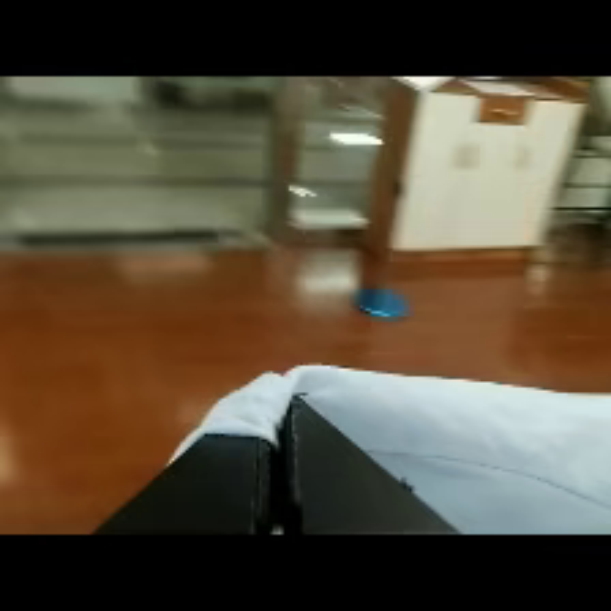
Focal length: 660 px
Query: please estimate depth for the point at column 235, row 377
Result: 45.1 in.
